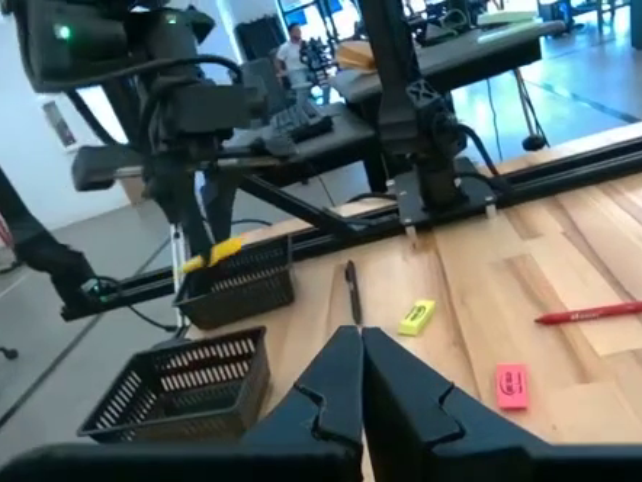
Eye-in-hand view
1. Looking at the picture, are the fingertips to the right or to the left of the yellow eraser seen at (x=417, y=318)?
Left.
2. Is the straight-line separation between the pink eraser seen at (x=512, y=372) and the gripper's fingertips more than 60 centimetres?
No.
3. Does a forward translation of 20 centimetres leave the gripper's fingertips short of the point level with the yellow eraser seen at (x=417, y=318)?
Yes.
